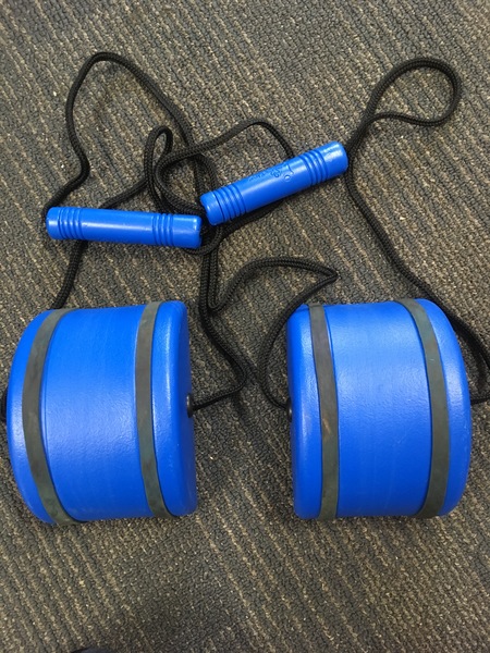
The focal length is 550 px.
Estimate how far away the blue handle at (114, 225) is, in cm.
41.8
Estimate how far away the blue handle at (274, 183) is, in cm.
42.0
